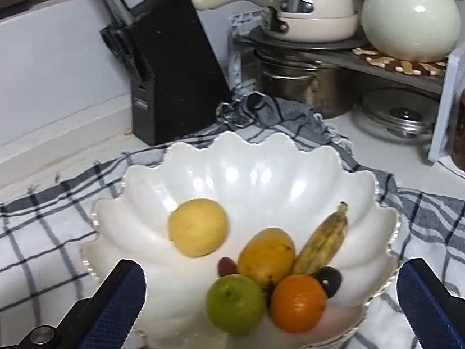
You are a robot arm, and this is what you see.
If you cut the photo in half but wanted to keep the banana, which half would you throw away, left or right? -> Left
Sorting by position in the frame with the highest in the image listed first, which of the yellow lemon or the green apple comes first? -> The yellow lemon
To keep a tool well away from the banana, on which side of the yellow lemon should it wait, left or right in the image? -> Left
